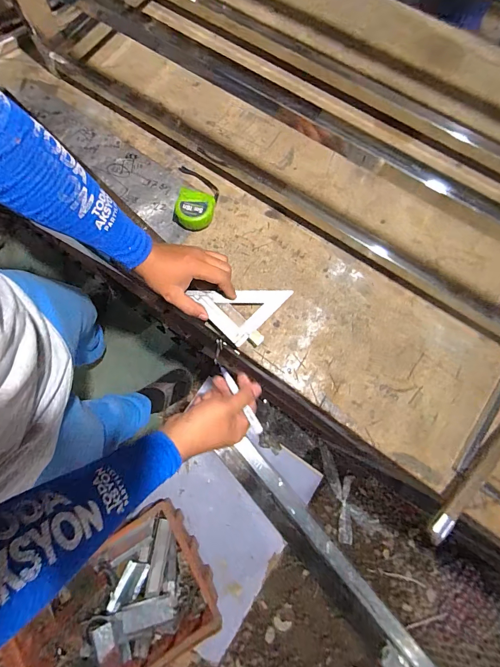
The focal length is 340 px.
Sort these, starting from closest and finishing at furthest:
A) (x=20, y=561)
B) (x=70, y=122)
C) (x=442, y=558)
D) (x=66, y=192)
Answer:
1. (x=20, y=561)
2. (x=66, y=192)
3. (x=70, y=122)
4. (x=442, y=558)

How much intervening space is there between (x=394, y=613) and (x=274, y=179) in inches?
52.39

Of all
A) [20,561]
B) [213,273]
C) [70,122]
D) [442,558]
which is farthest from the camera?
[442,558]

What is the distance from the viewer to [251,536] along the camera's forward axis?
3.884 feet

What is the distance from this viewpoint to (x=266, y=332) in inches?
21.44

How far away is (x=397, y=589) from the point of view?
3.812 ft

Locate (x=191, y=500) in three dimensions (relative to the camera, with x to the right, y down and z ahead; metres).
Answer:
(-0.205, 0.570, 1.201)

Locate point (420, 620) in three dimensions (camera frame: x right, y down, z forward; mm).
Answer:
(525, 881, 1128)

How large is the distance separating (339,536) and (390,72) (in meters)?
1.331

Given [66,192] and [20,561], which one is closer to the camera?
[20,561]

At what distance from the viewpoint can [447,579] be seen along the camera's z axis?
115.5 cm

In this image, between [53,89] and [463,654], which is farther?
[463,654]

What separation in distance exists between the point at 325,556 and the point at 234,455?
16.54 inches

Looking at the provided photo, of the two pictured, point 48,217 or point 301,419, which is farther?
point 301,419

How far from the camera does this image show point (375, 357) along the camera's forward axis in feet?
1.779

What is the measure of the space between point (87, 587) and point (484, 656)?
3.992ft

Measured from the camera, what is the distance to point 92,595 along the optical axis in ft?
3.511

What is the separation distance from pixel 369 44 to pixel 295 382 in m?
0.739

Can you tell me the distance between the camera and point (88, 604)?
3.504 feet

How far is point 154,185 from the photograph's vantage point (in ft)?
1.942

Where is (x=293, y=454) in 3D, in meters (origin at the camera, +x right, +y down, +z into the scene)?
(0.157, 0.434, 1.263)

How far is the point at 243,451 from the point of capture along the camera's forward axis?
1240 millimetres

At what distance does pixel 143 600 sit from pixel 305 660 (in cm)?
52.3
